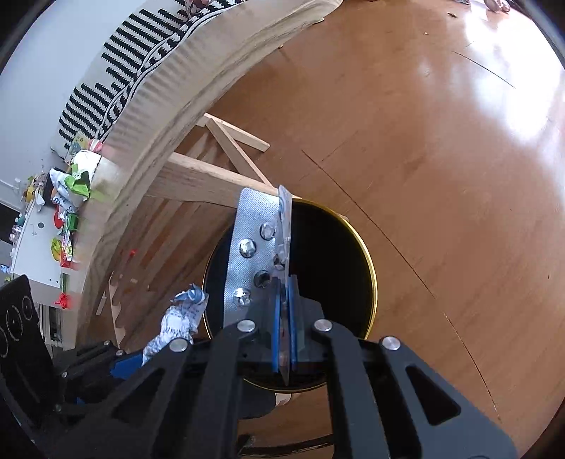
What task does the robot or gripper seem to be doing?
It seems to be putting rubbish into a bin.
Need to know if the wrapper near <180, 318> is further from the camera than the surface at <452, 284>.
No.
Does the surface at <269, 244> sit beyond the 50 mm mark from the camera?
Yes.
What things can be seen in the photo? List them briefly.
Gripper, black round bin, blister pack, crumpled wrapper, wooden furniture, patterned cloth, clutter, brown floor
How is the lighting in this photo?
The scene is fairly well lit, with bright glare on the floor at the upper right.
Tell me whether the surface at <220, 396> is closer to the camera than the surface at <360, 148>.
Yes.
